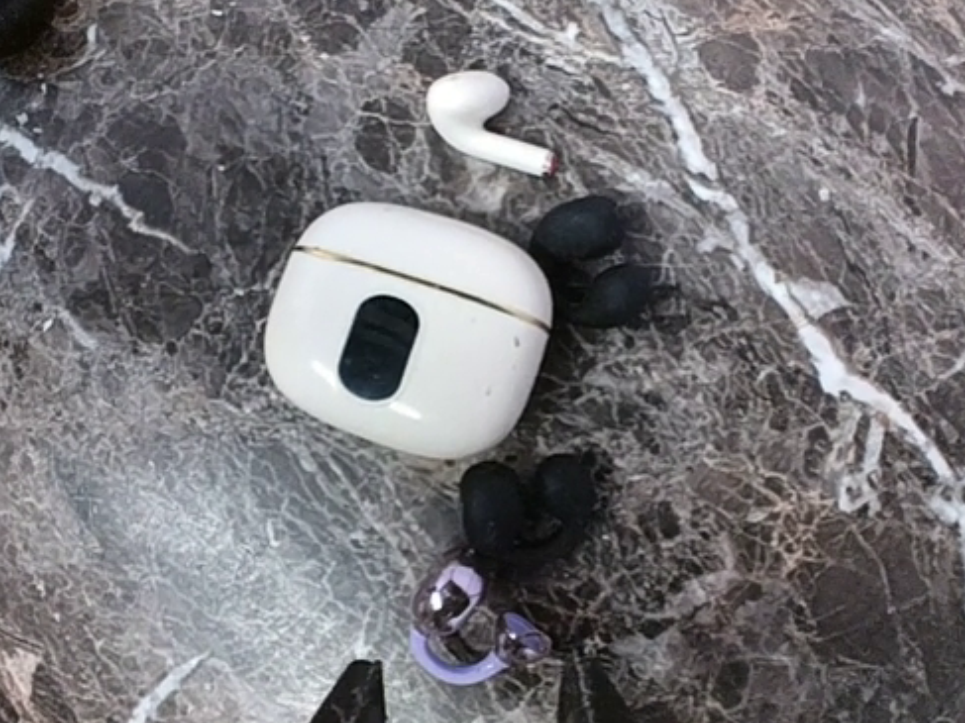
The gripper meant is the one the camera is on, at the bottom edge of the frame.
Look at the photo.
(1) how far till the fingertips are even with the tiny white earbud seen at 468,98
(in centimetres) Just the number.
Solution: 8.6
